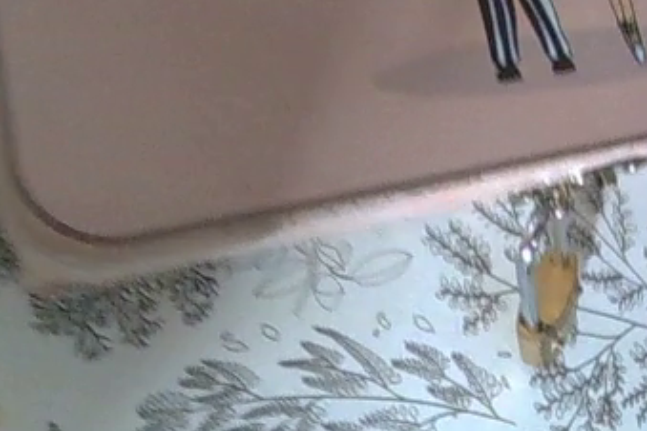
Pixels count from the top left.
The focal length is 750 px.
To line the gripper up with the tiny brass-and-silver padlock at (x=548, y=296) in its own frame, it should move 7.2 cm right and 8.5 cm down.
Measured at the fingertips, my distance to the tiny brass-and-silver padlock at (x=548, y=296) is 16.4 cm.
